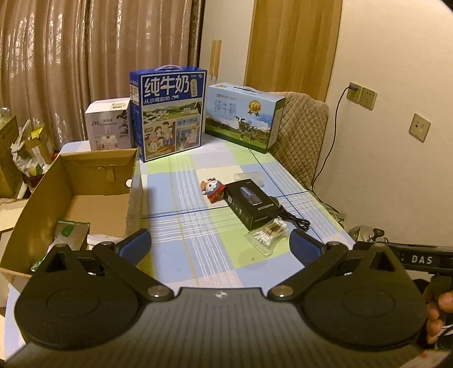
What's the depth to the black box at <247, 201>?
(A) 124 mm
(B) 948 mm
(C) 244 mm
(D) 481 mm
D
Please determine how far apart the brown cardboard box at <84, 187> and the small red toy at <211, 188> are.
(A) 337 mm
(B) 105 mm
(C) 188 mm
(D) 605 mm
A
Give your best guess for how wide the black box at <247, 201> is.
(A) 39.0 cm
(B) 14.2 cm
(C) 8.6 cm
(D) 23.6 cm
C
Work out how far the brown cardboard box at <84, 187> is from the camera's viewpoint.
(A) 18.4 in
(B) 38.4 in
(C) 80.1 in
A
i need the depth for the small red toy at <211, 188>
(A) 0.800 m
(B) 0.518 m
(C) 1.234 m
B
